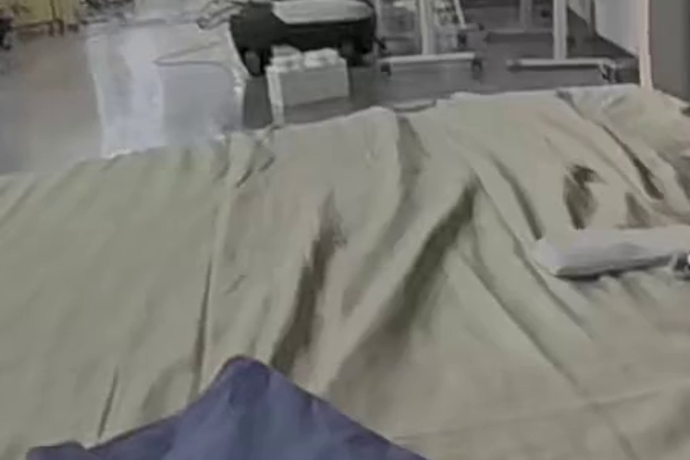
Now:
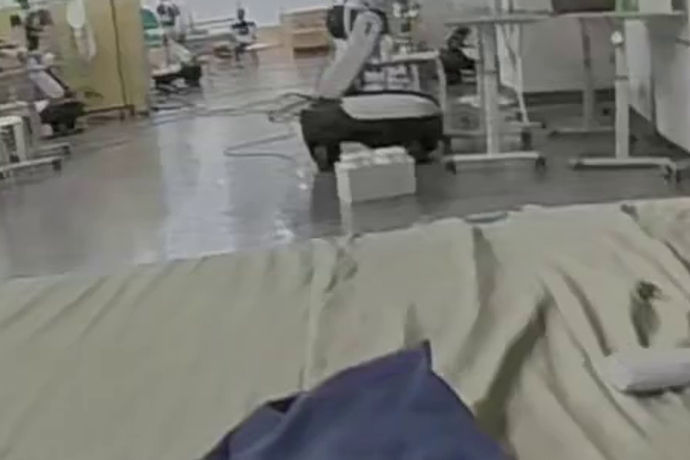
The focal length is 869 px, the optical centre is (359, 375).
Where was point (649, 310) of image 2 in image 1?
[584, 193]
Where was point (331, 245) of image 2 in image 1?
[249, 138]
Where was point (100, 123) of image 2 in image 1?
[28, 38]
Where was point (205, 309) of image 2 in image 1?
[113, 208]
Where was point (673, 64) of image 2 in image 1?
out of view
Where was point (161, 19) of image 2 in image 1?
out of view
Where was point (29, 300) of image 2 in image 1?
out of view
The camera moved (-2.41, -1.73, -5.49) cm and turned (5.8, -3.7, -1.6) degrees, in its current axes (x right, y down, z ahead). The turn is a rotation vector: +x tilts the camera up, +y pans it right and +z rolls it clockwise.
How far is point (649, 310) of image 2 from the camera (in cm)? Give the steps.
Same point in image 1: (584, 193)
Lens distortion: too large to triangulate
Estimated depth: about 80.6 cm
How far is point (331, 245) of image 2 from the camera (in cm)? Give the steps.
Same point in image 1: (249, 138)
Lens distortion: too large to triangulate
Estimated depth: about 115.8 cm
